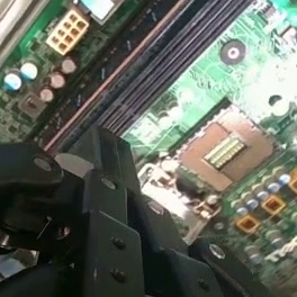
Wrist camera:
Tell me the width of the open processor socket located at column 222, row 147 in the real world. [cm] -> The breadth of the open processor socket located at column 222, row 147 is about 3.9 centimeters.
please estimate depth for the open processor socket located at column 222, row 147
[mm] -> The z-distance from the camera to the open processor socket located at column 222, row 147 is 237 millimeters.
